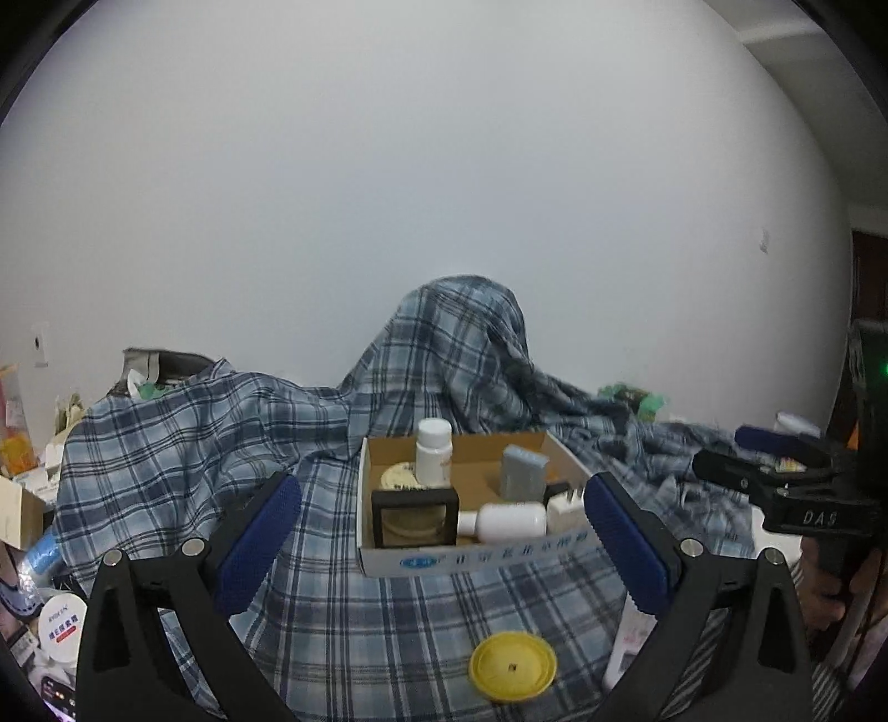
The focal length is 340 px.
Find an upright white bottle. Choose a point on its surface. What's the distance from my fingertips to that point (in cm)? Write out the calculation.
Where the fingertips would meet: at (443, 463), depth ≈ 13.1 cm
Upright white bottle: at (434, 457), depth ≈ 29.5 cm
Ahead = object depth − fingertip depth = 29.5 − 13.1 = 16.4 cm
Right of the fingertips ≈ -0.8 cm
Down from the fingertips ≈ 3.8 cm
Straight-line distance = √(ahead² + right² + down²) = √(16.4² + (-0.8)² + 3.8²) = 16.9 cm
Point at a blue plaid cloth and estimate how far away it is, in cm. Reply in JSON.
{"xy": [166, 444], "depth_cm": 27.0}
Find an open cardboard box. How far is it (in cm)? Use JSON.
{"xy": [472, 558], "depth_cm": 25.1}
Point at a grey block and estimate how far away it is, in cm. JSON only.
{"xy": [525, 472], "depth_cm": 33.3}
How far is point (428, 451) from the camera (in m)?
0.294
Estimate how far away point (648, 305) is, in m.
0.668
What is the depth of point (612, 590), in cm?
22.8
